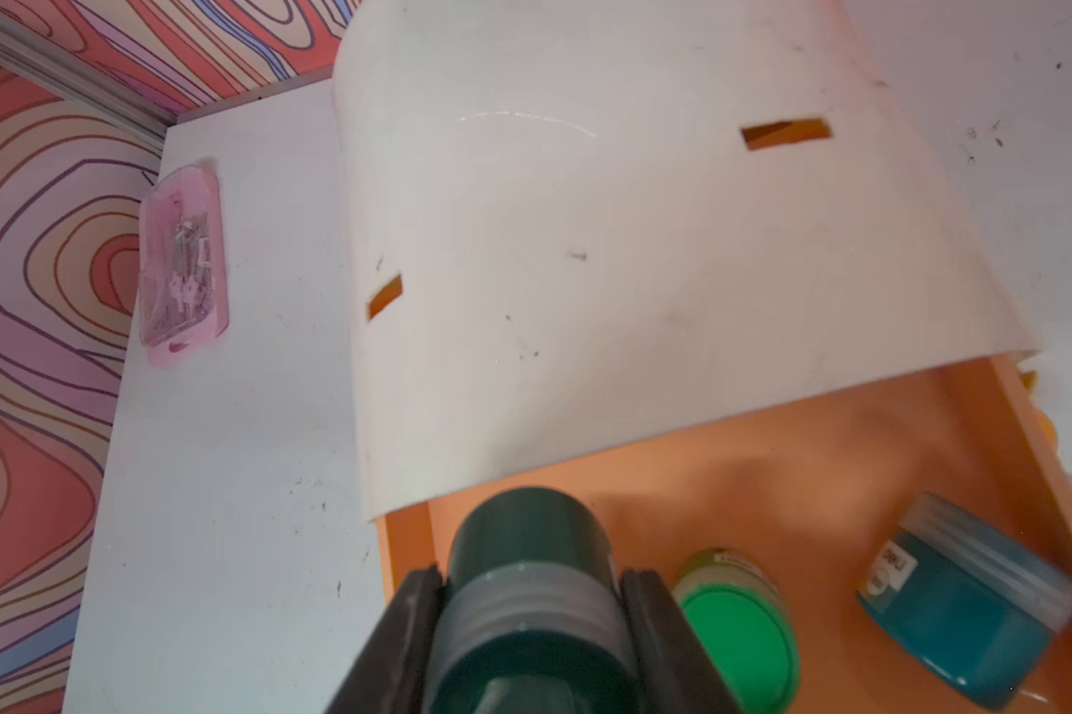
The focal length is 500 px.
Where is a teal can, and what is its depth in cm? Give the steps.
Pixel: (964, 596)
Opposite edges: (920, 661), (1008, 537)
Apparent span = √((1008 - 920)² + (661 - 537)²) = 152 px
Physical span ≈ 3.4 cm
Distance = focal length × physical span / apparent span = 500 × 3.4 / 152 = 11.2 cm
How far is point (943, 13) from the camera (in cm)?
34.0
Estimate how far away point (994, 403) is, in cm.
12.8
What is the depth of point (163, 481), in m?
0.508
